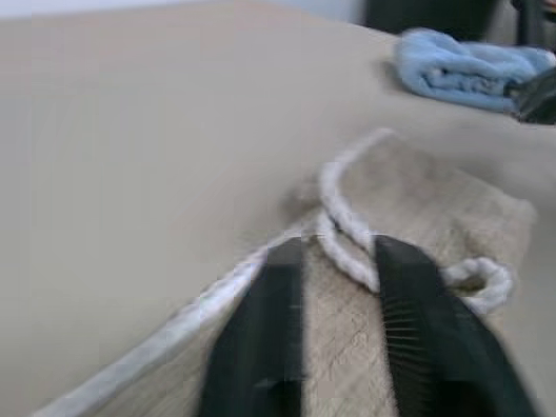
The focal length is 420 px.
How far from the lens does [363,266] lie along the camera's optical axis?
0.193m

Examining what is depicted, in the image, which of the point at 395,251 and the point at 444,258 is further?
the point at 444,258

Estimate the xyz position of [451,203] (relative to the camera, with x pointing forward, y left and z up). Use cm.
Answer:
(25.3, -10.8, 0.3)

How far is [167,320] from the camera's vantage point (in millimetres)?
180

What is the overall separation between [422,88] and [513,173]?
0.582ft

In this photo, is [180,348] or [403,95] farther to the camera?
[403,95]

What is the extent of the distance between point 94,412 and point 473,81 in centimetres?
47.7

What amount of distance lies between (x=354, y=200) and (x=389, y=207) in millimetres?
22

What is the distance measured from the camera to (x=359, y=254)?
0.204m

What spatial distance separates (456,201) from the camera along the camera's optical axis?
255 mm

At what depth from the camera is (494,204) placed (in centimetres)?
25.5

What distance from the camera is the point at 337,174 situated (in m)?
0.235

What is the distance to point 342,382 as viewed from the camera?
15.6cm

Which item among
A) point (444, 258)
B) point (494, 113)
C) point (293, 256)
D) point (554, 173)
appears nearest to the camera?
point (293, 256)

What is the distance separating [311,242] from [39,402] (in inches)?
5.28

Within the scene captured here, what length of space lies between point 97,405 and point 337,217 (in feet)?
0.429

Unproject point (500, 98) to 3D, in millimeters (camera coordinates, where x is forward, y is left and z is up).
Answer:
(456, -252, 125)

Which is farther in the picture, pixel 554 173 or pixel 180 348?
pixel 554 173

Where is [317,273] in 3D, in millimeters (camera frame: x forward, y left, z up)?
(202, -20, -32)

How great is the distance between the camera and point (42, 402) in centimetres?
14.8

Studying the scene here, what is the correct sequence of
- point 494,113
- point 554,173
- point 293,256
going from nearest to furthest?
point 293,256, point 554,173, point 494,113

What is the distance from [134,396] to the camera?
150mm

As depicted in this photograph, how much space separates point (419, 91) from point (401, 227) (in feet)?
0.959
